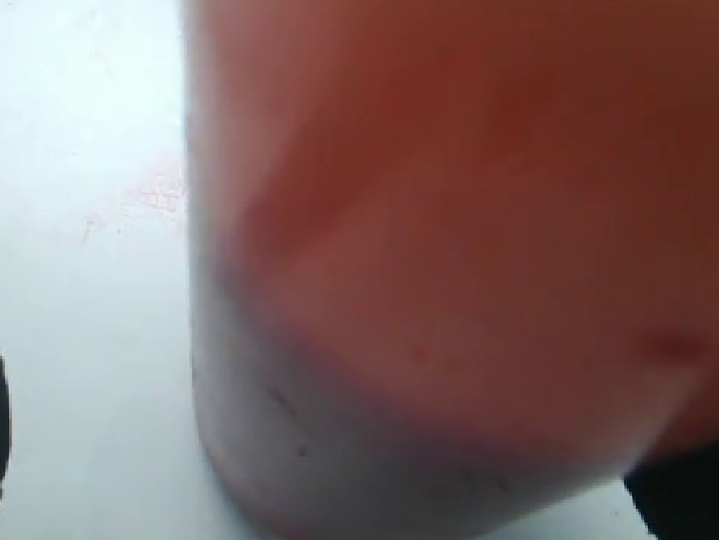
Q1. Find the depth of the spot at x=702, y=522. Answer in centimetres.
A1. approximately 9.4 cm

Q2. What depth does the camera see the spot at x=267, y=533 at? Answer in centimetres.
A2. approximately 14.8 cm

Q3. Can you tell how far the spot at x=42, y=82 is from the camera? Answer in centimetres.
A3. approximately 17.5 cm

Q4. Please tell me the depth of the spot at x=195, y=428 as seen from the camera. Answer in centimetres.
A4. approximately 15.2 cm

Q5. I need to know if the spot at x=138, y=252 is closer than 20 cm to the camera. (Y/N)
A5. Y

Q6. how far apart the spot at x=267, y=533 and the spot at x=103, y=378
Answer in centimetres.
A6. approximately 4.5 cm

